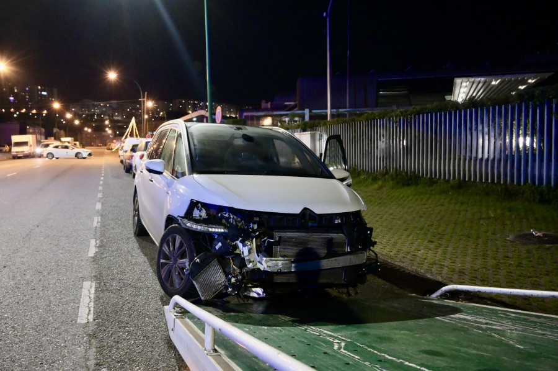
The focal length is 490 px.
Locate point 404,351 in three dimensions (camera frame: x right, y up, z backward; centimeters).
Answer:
(78, -103, -304)

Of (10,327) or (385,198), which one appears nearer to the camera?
(10,327)

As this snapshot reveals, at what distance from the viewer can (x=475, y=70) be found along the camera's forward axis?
5472cm

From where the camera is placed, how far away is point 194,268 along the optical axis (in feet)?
13.5

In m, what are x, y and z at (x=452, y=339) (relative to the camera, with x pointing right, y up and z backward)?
(1.18, -1.04, -3.30)

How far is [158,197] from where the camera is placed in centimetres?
573

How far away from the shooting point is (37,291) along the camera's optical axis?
17.1 ft

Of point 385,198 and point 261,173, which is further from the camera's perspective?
point 385,198

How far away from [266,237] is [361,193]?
10596mm

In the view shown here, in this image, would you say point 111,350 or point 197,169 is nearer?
point 111,350

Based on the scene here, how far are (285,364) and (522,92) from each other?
1082 cm

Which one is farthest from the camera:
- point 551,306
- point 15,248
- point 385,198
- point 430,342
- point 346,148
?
point 346,148

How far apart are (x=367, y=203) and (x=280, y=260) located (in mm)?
8695

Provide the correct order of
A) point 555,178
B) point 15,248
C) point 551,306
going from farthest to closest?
point 555,178 > point 15,248 > point 551,306

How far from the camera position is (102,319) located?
442 cm

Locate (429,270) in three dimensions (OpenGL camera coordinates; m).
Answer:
(1.90, -1.07, -6.15)

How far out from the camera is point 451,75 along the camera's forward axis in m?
55.5

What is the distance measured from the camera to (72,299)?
4.95 meters

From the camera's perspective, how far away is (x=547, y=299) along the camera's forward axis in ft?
16.7

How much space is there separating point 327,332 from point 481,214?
7.27 meters

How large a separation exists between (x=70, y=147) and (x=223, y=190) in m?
50.3

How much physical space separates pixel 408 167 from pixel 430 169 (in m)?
1.12

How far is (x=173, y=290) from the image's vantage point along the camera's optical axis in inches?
182
